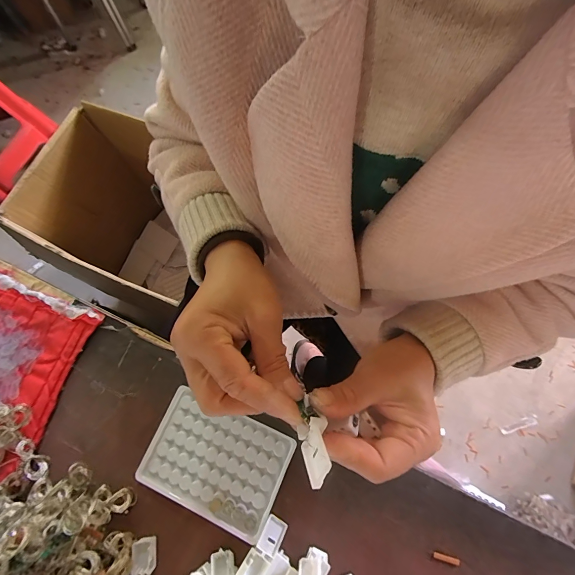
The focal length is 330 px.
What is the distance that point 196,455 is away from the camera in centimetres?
31.8

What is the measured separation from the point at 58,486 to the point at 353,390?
0.302 m

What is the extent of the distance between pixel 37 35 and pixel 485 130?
2056 millimetres

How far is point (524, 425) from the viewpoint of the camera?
961mm

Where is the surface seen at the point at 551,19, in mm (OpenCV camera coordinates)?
(113, -115, 140)

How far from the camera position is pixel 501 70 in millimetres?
154

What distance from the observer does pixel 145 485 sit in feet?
1.030

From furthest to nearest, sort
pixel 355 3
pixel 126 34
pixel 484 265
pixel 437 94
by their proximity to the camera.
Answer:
pixel 126 34
pixel 484 265
pixel 437 94
pixel 355 3

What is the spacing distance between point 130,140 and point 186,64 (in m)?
0.842

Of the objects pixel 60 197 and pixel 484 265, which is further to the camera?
pixel 60 197

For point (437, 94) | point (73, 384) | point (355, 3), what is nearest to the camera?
point (355, 3)

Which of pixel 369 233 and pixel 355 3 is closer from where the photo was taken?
pixel 355 3

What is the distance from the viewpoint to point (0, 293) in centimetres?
37.8

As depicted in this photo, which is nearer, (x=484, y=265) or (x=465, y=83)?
(x=465, y=83)

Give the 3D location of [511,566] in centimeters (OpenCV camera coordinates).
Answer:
(19.6, 24.4, 28.7)

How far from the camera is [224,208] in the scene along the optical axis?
0.269 m

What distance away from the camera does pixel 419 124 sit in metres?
0.188

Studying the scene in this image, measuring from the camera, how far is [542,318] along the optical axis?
0.930ft

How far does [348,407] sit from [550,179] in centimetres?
17.2

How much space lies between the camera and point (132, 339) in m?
0.362

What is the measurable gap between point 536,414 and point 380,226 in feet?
3.512

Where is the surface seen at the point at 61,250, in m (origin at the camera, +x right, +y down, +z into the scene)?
(-0.437, -0.071, 0.633)

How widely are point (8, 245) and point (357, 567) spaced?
1588mm
